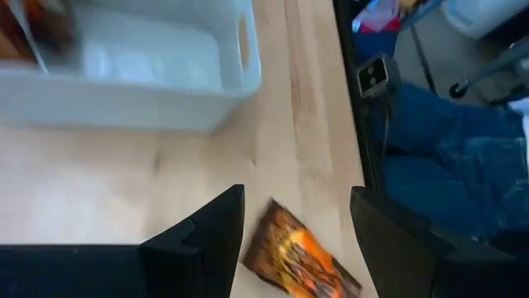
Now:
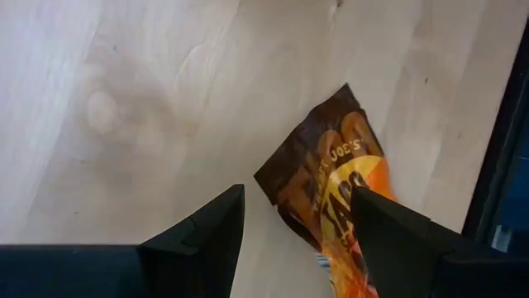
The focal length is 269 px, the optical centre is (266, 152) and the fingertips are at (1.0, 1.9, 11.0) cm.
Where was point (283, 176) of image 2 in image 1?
[253, 258]
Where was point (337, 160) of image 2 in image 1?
[280, 240]
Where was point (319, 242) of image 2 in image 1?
[285, 287]
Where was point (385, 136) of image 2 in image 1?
[304, 216]
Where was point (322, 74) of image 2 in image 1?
[257, 197]
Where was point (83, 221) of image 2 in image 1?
out of view
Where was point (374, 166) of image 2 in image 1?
[303, 236]
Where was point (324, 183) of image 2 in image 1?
[277, 254]
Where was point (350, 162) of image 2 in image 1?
[288, 239]
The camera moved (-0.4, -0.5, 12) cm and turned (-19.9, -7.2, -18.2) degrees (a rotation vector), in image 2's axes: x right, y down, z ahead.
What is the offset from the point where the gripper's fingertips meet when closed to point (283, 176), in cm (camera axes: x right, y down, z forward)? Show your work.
In image 1: (253, 258)
Lens distortion: small, but the parallax is too slight for a reliable depth
Estimated depth ≈ 12.8 cm
Right of the camera = (x − centre x) × depth ÷ focal length = (283 − 266) × 12.8 ÷ 269 = 0.8 cm
Down from the camera = (y − centre y) × depth ÷ focal length = (176 − 152) × 12.8 ÷ 269 = 1.1 cm
From the fingertips = (right, down, depth) − fingertips = (0.8, 1.1, 12.8) − (1.0, 1.9, 11.0) = (-0.2, -0.8, 1.8) cm
Would the fingertips close on that exact spot? no
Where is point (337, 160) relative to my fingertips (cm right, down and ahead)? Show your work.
In image 1: (280, 240)
Lens distortion: small
Corrected for the turn = (280, 240) rotated by (19.9, 7.2, 18.2) degrees = (300, 151)
Disparity in x = 300 − 337 = -37 px
Pixels from centre = 300 − 266 = 34 px
Depth = (focal length × move right − pixels from centre × move ahead) ÷ disparity = (269 × (-0.4) − 34 × 12) ÷ (-37) = (-107.6 − 408) ÷ (-37) = -515.6 ÷ (-37) = 13.9 cm
Right of the camera = (x − centre x) × depth ÷ focal length = (337 − 266) × 13.9 ÷ 269 = 3.7 cm
Down from the camera = (y − centre y) × depth ÷ focal length = (160 − 152) × 13.9 ÷ 269 = 0.4 cm
From the fingertips = (right, down, depth) − fingertips = (3.7, 0.4, 13.9) − (1.0, 1.9, 11.0) = (2.7, -1.5, 2.9) cm
Would the fingertips close on that exact spot? no
